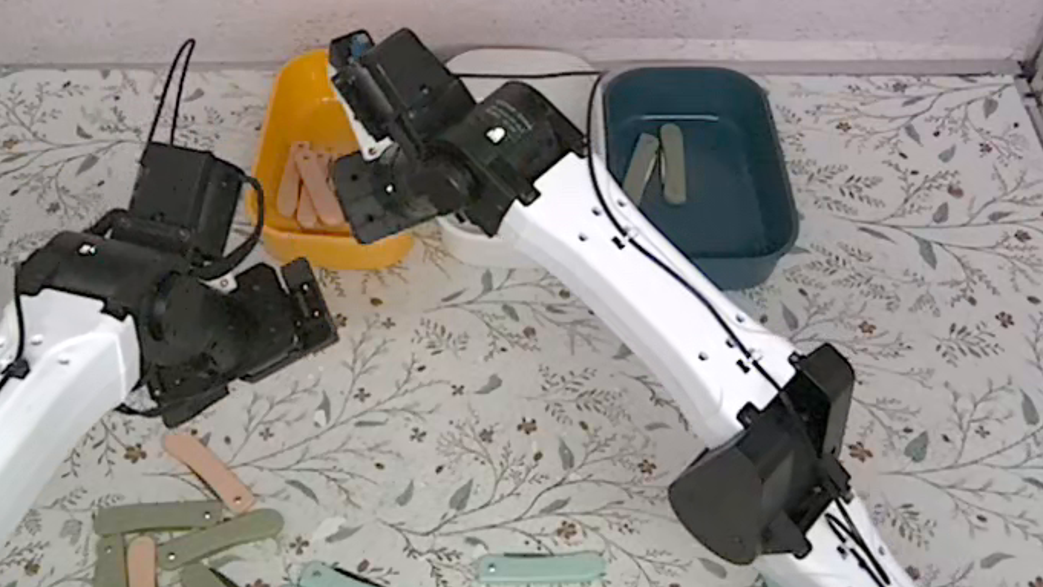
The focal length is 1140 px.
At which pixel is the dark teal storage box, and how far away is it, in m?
(725, 120), 1.172 m
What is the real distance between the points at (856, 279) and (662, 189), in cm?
20.0
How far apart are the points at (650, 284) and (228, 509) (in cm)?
45.4
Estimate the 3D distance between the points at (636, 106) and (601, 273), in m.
0.516
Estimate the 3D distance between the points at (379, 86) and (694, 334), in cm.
24.7
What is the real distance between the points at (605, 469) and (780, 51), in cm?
55.6
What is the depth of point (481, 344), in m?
1.026
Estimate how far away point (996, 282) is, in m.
1.064
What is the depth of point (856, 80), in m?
1.233
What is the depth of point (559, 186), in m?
0.658
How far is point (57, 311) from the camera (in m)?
0.569
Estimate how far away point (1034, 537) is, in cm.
90.9
